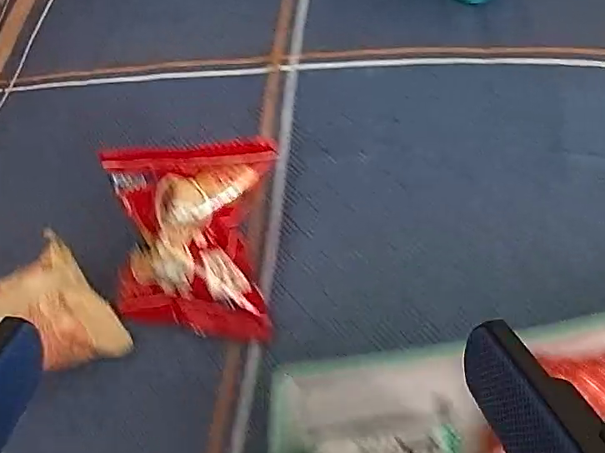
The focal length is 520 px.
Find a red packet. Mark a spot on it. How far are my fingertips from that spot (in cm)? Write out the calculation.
Where the fingertips would meet: at (252, 310), depth ~ 12.9 cm
Red packet: at (187, 199), depth ~ 19.3 cm
Forward = object depth - fingertip depth = 19.3 - 12.9 = 6.4 cm
Right of the fingertips ~ -2.4 cm
Down from the fingertips ~ -2.5 cm
Straight-line distance = sqrt(forward**2 + right**2 + down**2) = sqrt(6.4**2 + (-2.4)**2 + (-2.5)**2) = 7.3 cm
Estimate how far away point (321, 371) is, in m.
0.173
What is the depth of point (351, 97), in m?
0.244
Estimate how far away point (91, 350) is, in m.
0.209
